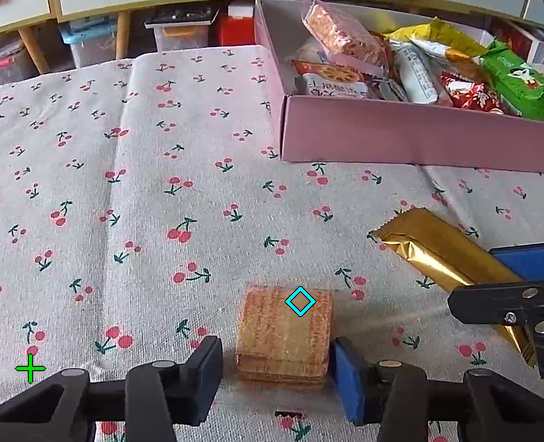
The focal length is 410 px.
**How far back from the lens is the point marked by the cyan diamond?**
It's roughly 0.149 metres from the lens.

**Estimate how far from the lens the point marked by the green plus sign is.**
The point marked by the green plus sign sits about 0.149 metres away.

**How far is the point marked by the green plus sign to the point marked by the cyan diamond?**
It's about 0.121 metres.

